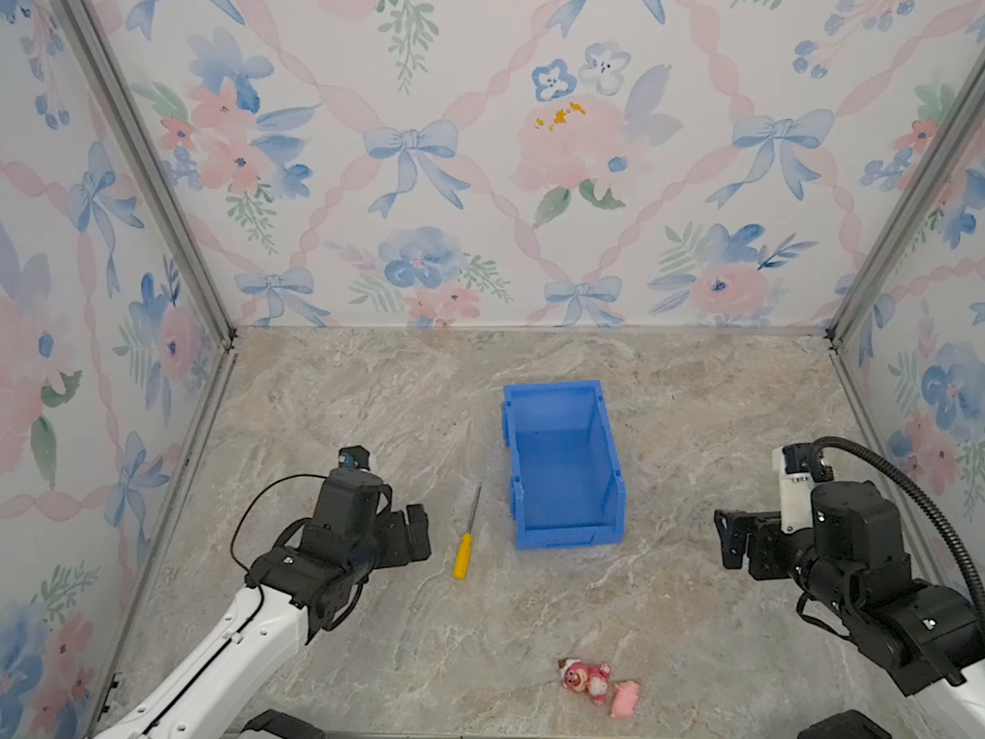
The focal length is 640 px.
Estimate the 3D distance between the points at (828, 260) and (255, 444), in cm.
104.0
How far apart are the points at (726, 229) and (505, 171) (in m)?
0.391
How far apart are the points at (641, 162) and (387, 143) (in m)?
0.391
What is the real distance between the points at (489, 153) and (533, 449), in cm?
46.8
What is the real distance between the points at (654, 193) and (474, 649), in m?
0.748
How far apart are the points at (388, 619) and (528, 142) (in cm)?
72.1
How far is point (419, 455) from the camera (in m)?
1.052
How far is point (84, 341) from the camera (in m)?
0.857
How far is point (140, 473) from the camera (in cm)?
98.9
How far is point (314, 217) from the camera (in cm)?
107.0
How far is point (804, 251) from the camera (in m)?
1.122
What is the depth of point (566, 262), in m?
1.151
